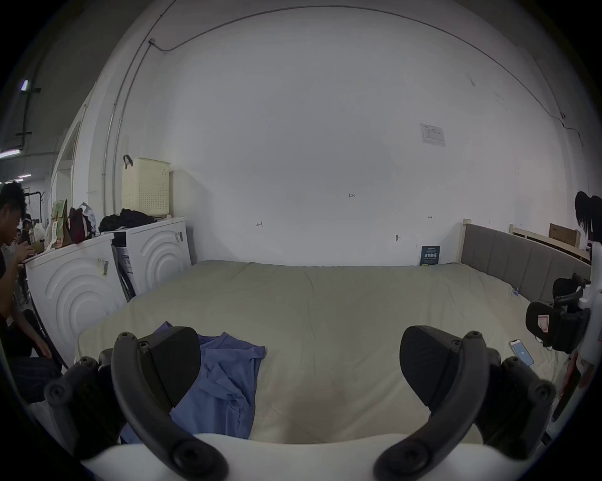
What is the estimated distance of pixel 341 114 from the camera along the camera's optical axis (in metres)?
1.020

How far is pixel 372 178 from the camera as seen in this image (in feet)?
3.600

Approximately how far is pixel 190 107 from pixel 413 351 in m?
1.959

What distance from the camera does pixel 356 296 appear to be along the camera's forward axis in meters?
0.742

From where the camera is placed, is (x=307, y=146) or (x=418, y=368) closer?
(x=418, y=368)

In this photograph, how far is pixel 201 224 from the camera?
1330mm

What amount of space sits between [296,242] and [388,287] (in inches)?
26.94

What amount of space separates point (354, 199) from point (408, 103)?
2.992 ft

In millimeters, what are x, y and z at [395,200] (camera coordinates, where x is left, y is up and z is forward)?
(-657, 280, 1107)

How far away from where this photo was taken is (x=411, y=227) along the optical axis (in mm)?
1128

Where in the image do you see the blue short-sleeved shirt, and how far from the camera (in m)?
(224,380), 0.313 m

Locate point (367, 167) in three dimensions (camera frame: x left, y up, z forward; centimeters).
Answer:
(-44.9, 50.1, 108.5)

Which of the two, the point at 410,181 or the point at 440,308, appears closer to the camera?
the point at 440,308

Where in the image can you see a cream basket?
(145, 187)

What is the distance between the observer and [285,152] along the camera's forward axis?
1.132 meters

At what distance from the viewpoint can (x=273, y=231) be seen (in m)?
1.262

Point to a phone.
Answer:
(521, 352)

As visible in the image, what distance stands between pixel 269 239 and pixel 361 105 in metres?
1.192

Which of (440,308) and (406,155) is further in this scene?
(406,155)

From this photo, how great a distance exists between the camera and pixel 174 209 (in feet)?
4.388
